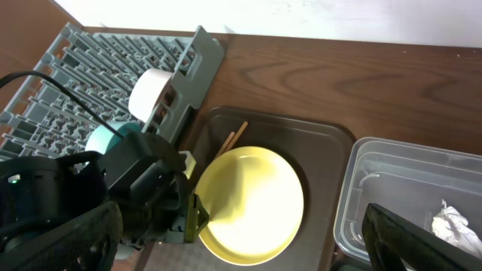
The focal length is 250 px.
The white tissue @ (450, 229) within 0.2 m of the fingers' ends? no
The plate @ (248, 188) within 0.2 m of the fingers' ends? no
